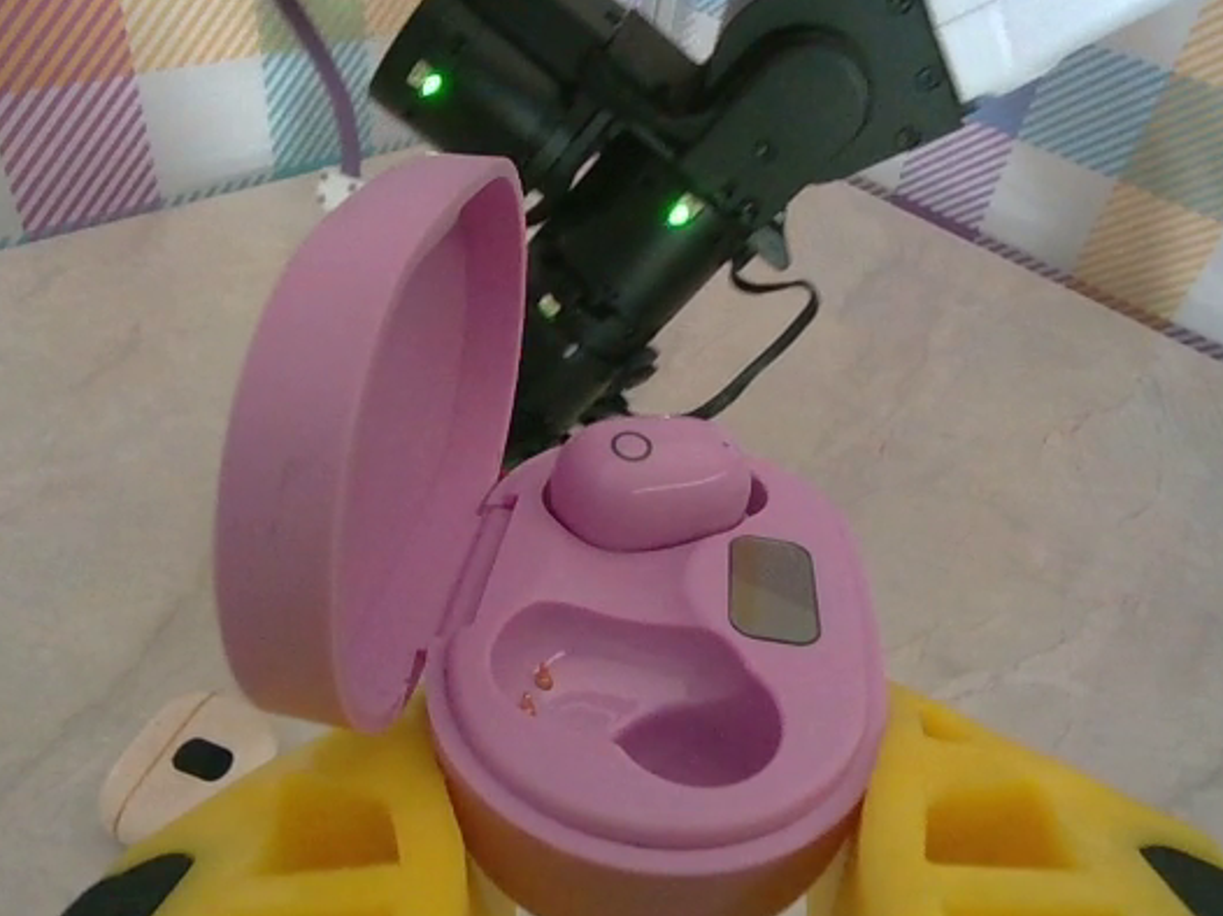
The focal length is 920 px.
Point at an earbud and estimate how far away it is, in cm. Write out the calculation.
Position in the image: (638, 484)
Edges: (549, 484), (752, 484)
Span in pixels = 752 − 549 = 203 px
Physical span ≈ 2.1 cm
Depth = focal length × physical span ÷ span in pixels = 920 × 2.1 ÷ 203 = 9.5 cm
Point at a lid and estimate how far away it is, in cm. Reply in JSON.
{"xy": [391, 461], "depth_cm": 8.6}
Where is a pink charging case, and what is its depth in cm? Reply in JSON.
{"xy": [633, 621], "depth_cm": 8.3}
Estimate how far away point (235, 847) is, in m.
0.06
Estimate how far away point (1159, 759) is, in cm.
39.0
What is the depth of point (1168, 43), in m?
0.67
